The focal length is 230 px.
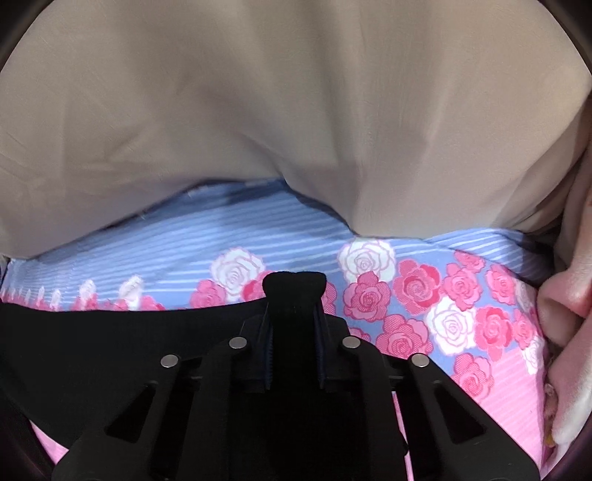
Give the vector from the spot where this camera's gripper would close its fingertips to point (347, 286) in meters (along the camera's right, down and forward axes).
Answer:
(0.032, -0.009, 0.007)

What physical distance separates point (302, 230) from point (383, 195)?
6.5 centimetres

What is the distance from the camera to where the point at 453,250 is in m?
0.132

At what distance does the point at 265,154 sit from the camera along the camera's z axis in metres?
0.124

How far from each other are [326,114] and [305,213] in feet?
0.303

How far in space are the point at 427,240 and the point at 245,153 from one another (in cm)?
13.4

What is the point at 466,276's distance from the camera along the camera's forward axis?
0.120 m

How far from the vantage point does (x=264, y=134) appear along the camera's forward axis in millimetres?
103

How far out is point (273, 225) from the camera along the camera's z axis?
17.0cm

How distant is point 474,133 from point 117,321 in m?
0.266

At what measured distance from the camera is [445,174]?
0.099m

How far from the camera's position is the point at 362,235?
153 millimetres

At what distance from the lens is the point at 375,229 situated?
14.6 cm

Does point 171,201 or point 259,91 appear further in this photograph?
point 171,201

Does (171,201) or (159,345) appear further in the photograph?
(171,201)

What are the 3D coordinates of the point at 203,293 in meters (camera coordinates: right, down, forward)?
(-0.064, 0.036, 0.149)

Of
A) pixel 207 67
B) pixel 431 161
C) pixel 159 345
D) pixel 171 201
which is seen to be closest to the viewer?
pixel 207 67

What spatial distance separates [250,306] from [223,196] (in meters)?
0.100

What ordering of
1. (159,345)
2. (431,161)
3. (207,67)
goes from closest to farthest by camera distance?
1. (207,67)
2. (431,161)
3. (159,345)

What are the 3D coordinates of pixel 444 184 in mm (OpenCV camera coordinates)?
(84, -32, 105)

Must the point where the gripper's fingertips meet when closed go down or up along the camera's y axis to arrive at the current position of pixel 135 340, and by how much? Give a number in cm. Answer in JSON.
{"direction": "down", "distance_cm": 3.7}

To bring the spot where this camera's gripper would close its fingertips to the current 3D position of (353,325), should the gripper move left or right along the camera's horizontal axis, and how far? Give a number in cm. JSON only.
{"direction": "right", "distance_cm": 3.3}

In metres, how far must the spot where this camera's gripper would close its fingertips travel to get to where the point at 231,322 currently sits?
0.042

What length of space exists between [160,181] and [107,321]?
0.421ft

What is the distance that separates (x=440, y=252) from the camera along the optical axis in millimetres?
134

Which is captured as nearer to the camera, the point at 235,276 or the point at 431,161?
the point at 431,161

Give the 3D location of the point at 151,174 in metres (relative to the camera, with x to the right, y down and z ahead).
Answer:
(-0.097, -0.046, 0.129)
